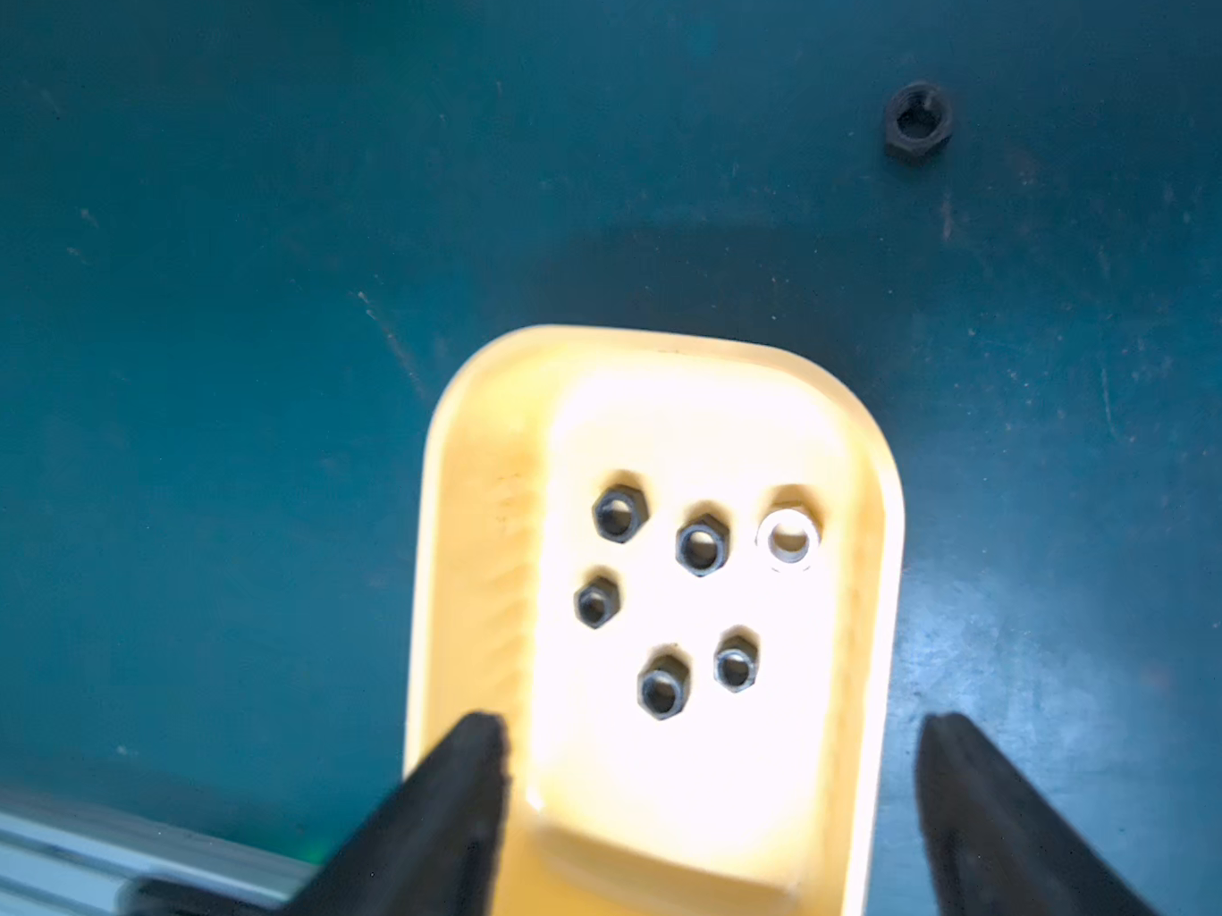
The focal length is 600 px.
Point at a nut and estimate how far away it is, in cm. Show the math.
Location: (917, 113)
Edges: (918, 82), (918, 162)
Span in the image = 162 - 82 = 80 px
True span ~ 2.9 cm
Distance from the camera = focal length * true span / span in the image = 600 * 2.9 / 80 = 21.8 cm
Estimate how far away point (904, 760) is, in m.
0.240
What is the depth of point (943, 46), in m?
0.227
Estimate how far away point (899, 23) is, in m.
0.230
